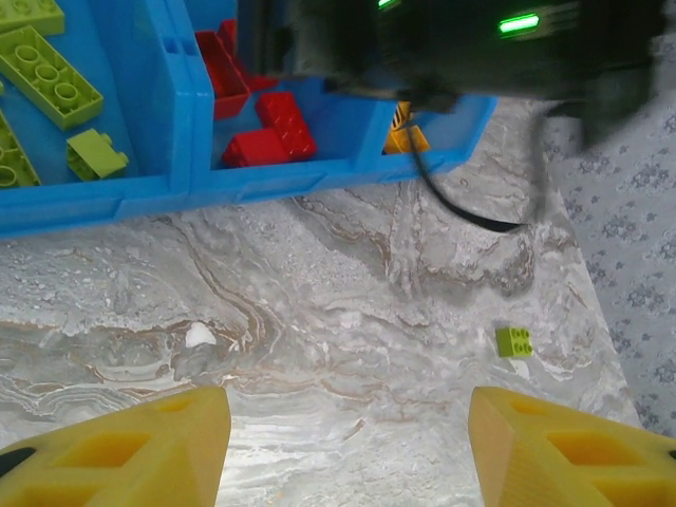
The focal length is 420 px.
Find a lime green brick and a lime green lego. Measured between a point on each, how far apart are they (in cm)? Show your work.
Lime green brick: pixel (92, 157), depth: about 26.6 cm
Lime green lego: pixel (32, 63), depth: about 27.1 cm
Gap in the image plane: about 7.7 cm
Depth gap = 27.1 - 26.6 = 0.5 cm
Straight-line distance = sqrt(gap in the image plane^2 + depth gap^2) = sqrt(7.7^2 + 0.5^2) = 7.7 cm
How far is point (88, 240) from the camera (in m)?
0.28
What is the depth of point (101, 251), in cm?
28.2
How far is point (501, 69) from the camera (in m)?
0.13
